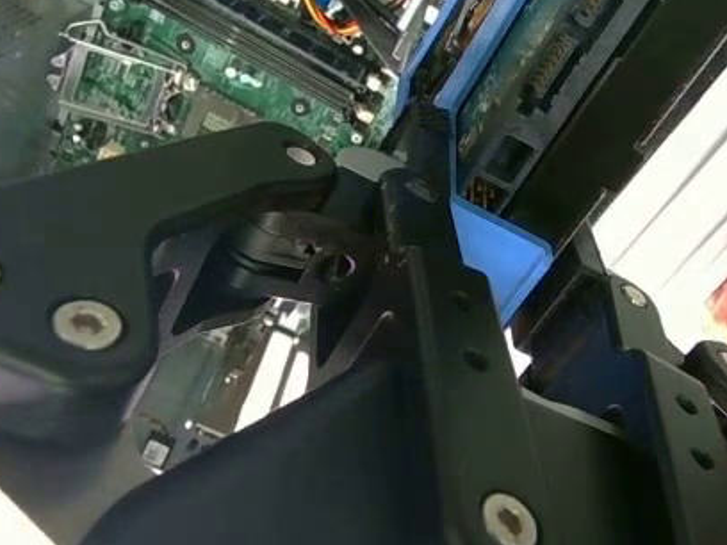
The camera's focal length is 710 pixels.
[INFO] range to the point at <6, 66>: 36 cm.
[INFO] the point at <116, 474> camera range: 7 cm.
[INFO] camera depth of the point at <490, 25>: 14 cm.
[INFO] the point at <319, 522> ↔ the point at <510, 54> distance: 9 cm.
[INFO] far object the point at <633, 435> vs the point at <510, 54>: The point at <510, 54>.
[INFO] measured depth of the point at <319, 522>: 7 cm.
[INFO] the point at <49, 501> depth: 7 cm.
